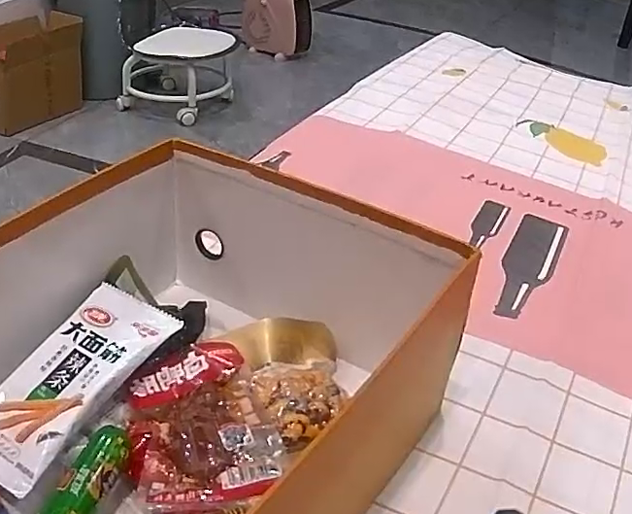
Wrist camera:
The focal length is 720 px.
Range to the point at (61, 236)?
It's about 15.2 in away.
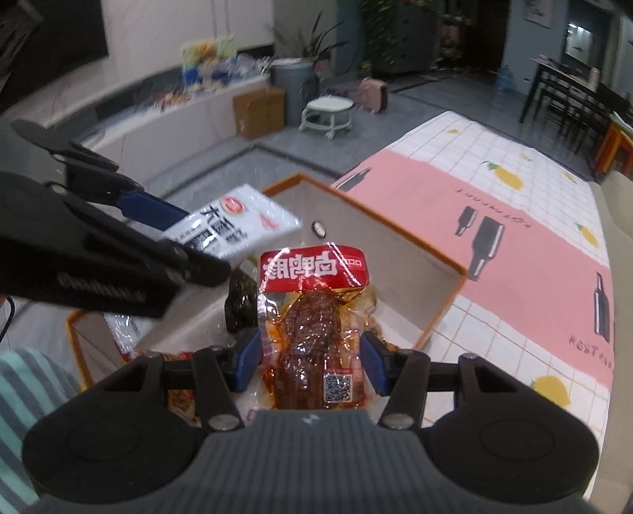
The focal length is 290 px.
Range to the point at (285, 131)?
It's about 62.2 in away.
